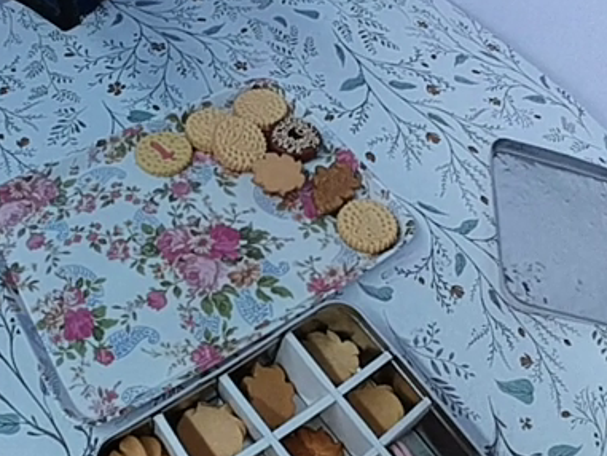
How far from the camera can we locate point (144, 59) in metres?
0.513

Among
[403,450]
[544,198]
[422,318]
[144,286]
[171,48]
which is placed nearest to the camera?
[403,450]

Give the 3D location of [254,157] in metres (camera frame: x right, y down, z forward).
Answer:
(-0.040, -0.058, 0.438)

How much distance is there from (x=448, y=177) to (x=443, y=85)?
0.441ft

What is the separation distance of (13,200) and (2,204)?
0.010m

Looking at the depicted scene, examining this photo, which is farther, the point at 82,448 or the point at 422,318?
the point at 422,318

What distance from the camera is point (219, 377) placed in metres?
0.295

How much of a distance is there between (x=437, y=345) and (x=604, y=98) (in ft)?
1.314

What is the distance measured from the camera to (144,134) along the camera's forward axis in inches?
17.48

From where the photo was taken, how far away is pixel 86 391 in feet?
1.044

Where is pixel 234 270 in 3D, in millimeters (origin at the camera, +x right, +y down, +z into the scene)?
(-49, 30, 388)

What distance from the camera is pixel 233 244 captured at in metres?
0.400

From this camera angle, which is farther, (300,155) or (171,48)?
(171,48)

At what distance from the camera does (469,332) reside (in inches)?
15.47

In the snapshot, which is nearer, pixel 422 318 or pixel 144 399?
pixel 144 399

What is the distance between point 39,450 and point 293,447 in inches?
6.29

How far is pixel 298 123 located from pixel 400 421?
267 mm

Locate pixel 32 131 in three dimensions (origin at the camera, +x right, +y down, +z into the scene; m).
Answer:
(-0.241, -0.087, 0.438)

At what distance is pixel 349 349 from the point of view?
0.348 meters

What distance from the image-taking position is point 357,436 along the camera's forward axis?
29.2 centimetres

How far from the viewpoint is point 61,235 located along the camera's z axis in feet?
1.247

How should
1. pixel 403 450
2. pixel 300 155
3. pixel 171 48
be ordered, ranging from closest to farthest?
pixel 403 450, pixel 300 155, pixel 171 48

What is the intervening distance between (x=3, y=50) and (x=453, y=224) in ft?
1.592
